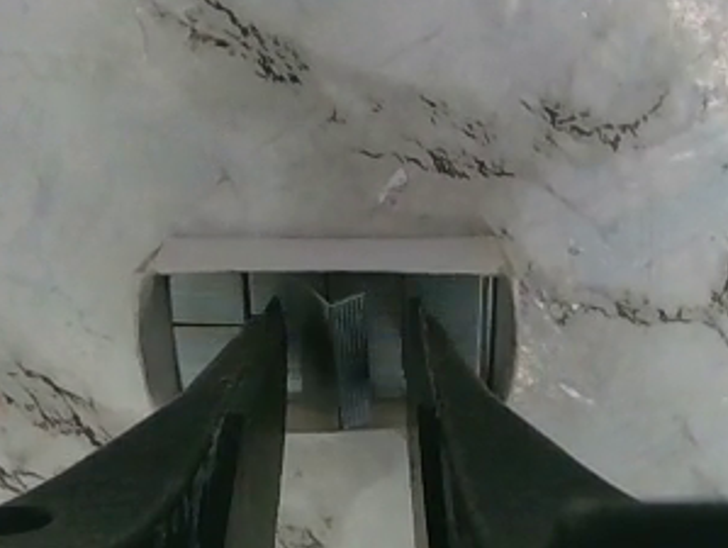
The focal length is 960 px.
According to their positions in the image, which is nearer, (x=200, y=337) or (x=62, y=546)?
(x=62, y=546)

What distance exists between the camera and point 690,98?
5.59 inches

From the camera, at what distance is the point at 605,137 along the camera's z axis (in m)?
0.146

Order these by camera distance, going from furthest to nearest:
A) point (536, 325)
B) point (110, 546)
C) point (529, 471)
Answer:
point (536, 325) → point (529, 471) → point (110, 546)

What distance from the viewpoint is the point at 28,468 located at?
180 millimetres

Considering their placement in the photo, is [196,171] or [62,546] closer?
[62,546]

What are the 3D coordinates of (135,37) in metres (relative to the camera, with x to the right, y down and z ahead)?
(-0.034, -0.035, 0.141)

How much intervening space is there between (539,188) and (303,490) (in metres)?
0.073

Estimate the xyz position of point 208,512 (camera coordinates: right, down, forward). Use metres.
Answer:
(-0.014, 0.022, 0.090)

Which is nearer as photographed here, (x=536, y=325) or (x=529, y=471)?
(x=529, y=471)

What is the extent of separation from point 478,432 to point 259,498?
4.1 cm

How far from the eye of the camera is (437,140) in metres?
0.147

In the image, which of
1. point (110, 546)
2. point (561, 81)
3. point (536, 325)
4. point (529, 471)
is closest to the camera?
point (110, 546)

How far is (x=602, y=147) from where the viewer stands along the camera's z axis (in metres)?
0.146

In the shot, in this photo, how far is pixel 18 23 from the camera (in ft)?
0.461

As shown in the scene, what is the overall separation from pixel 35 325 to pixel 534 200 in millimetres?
87

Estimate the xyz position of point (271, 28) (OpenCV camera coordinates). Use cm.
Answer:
(-1.4, -3.6, 14.0)

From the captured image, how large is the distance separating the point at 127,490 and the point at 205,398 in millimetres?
26

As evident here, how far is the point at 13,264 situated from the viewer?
16.0 cm

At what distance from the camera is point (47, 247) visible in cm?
15.8

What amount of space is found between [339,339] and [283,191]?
0.090 feet

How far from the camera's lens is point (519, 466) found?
3.40 inches

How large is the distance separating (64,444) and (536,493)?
4.72 inches
